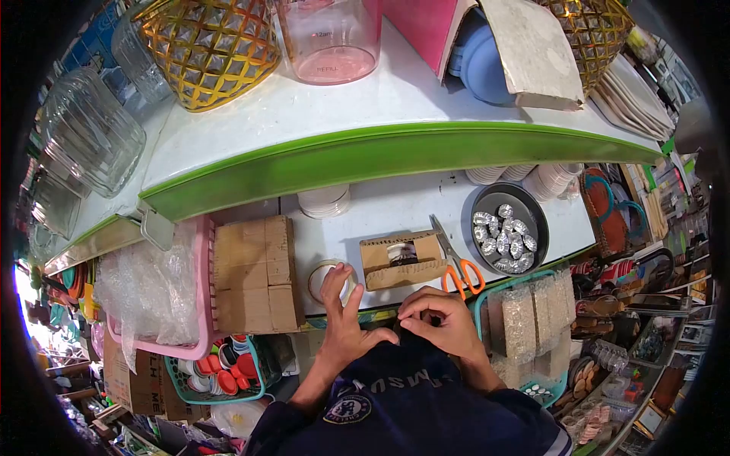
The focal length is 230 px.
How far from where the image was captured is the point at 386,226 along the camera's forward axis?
0.477m

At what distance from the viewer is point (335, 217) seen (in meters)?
0.483

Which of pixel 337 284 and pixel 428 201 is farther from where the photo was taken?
pixel 428 201

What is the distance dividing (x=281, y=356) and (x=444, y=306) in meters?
0.846

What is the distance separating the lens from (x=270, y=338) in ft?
2.731

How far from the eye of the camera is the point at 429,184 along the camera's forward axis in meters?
0.509

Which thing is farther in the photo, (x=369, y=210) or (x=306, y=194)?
(x=369, y=210)

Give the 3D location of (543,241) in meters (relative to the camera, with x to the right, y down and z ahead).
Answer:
(0.428, 0.039, 0.460)

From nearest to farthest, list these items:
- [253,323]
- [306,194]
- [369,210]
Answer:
[253,323] → [306,194] → [369,210]

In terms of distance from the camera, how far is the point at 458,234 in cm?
46.8

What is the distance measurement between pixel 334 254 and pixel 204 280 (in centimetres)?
25.5

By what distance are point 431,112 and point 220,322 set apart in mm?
444

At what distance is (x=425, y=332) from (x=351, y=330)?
0.300 ft

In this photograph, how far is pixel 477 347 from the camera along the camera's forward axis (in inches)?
10.41

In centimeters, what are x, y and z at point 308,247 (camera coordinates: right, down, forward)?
(-12.7, 4.4, 46.3)

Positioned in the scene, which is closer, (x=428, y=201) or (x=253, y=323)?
(x=253, y=323)

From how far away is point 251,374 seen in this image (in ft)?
1.871

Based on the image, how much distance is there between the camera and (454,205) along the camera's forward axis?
492mm

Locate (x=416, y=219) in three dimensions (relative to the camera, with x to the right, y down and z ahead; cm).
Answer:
(9.5, -1.3, 47.9)

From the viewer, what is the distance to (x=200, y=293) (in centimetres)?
28.7

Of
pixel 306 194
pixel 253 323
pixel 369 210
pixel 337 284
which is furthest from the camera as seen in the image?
pixel 369 210

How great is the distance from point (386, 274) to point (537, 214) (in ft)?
1.430

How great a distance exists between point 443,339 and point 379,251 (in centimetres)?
17.0
